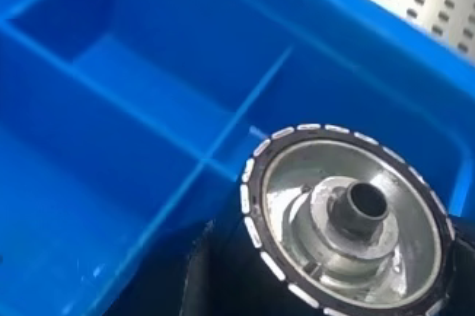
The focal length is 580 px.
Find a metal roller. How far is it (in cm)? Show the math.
Position in the image: (335, 233)
Opposite edges: (228, 209), (441, 307)
Apparent span = √((441 − 228)² + (307 − 209)²) = 234 px
Real span ≈ 3.6 cm
Distance = focal length × real span / apparent span = 580 × 3.6 / 234 = 8.9 cm
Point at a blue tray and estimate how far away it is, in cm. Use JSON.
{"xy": [86, 35], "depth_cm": 17.1}
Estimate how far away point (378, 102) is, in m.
0.160
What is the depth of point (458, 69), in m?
0.154
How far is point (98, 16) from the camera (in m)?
0.171
